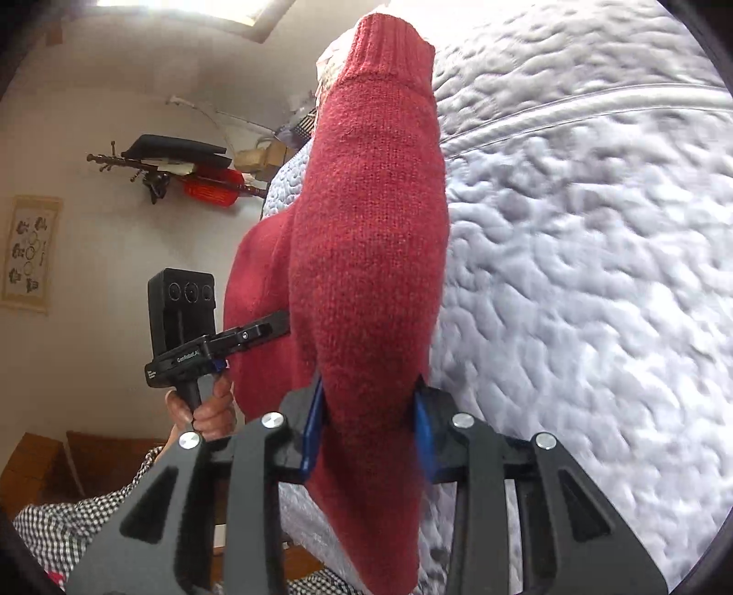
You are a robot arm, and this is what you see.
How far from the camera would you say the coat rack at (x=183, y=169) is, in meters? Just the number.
1.415
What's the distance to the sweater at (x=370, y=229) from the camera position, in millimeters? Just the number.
96
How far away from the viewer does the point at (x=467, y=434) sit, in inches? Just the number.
2.9
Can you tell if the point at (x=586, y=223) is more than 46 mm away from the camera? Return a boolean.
true
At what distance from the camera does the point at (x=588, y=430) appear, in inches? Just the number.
4.0
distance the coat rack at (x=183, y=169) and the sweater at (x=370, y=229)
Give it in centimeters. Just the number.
198.0
